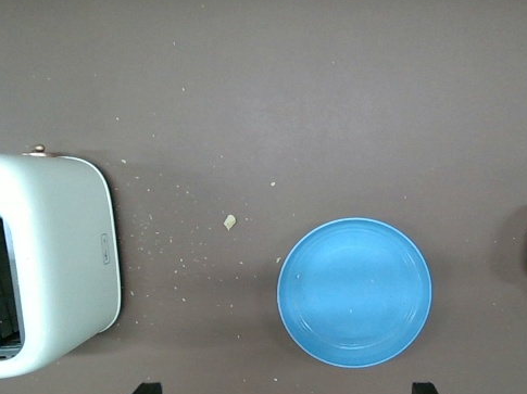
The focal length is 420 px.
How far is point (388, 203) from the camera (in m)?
0.550
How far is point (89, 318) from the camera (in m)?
0.478
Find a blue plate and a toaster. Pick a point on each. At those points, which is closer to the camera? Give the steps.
Blue plate: at (353, 281), depth ≈ 55.8 cm
Toaster: at (42, 281), depth ≈ 40.4 cm
Compare the depths: 40.4 < 55.8
Closer to the camera: toaster
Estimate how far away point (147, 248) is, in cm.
55.8
